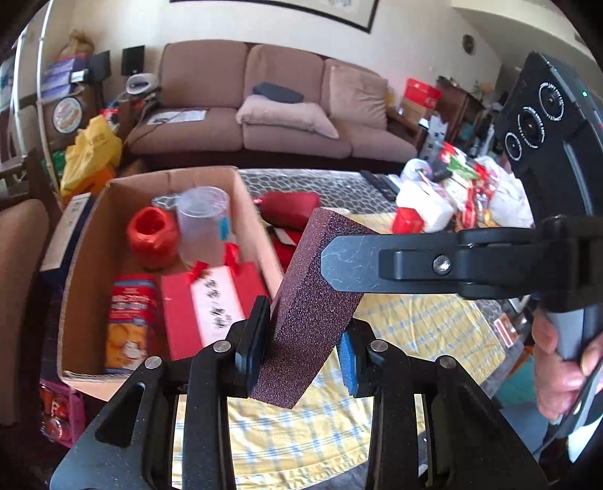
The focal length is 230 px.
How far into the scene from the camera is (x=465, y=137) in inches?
84.91

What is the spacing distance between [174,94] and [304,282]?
1.701 metres

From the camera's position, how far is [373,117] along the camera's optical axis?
5.294 ft

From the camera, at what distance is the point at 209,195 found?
366 mm

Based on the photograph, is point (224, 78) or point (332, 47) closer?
point (224, 78)

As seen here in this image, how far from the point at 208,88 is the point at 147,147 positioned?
27.09 inches

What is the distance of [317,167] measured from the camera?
4.232ft

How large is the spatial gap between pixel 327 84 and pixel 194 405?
1970 mm

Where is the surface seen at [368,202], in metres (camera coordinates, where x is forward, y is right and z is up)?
(0.706, 0.216, 0.126)

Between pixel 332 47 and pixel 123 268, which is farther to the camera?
pixel 332 47

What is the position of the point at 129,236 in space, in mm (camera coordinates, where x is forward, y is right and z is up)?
(305, -275, 10)

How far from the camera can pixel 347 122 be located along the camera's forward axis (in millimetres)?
1571

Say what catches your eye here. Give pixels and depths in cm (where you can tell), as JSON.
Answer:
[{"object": "clear plastic cup", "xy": [204, 222]}, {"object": "dark red sanding block", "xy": [313, 302], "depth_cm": 8.6}, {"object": "snack bag", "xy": [130, 324], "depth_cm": 21.7}, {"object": "red gift box", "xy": [211, 305], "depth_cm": 24.3}, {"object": "yellow checked cloth", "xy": [422, 324], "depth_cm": 40.1}, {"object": "cardboard box", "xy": [81, 264]}]

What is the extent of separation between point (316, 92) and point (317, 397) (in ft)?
6.166

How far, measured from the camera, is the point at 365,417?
25.5 centimetres

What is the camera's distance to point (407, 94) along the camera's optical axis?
75.50 inches

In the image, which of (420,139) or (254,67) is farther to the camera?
(420,139)

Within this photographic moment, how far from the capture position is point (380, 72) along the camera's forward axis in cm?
171.6
